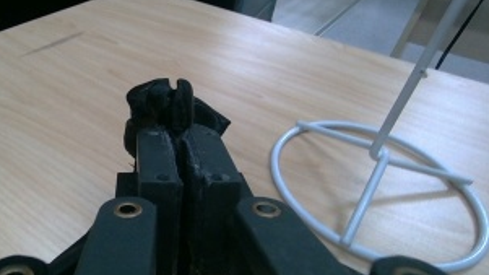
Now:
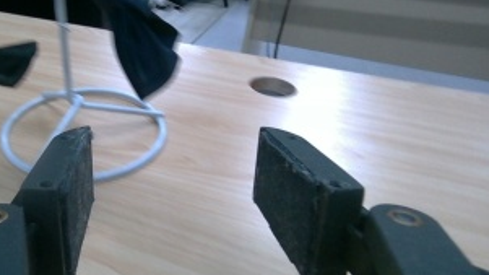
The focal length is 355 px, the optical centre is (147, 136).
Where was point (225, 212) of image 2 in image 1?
out of view
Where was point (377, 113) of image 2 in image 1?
out of view
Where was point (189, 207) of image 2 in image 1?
out of view
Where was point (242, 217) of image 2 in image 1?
out of view
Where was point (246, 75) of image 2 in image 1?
out of view
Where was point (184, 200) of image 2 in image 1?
out of view
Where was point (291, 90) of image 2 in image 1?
out of view
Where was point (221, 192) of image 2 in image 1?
out of view
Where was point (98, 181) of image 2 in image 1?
hidden
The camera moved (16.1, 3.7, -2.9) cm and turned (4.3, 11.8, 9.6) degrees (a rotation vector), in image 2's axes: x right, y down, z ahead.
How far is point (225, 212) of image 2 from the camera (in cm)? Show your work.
Match in image 1: out of view, so can't triangulate
Depth ~ 22.9 cm
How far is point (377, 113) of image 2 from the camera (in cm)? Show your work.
Match in image 1: out of view, so can't triangulate
Depth ~ 34.2 cm
